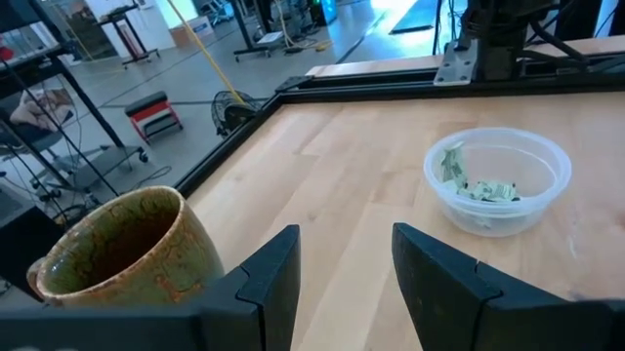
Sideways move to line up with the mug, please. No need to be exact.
left 16 cm

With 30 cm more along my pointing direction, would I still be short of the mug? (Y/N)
N

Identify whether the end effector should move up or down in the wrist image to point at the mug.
down

